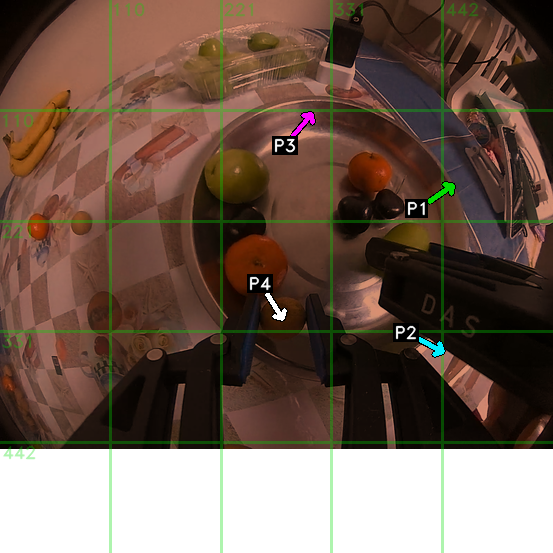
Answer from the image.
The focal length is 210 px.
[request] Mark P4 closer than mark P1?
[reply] Yes.
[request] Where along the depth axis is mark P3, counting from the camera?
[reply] Approximately 17.3 cm.
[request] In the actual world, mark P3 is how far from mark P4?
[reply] Approximately 17.6 cm.
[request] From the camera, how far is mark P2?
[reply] Approximately 13.5 cm.
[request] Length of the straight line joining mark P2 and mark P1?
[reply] Approximately 15.7 cm.
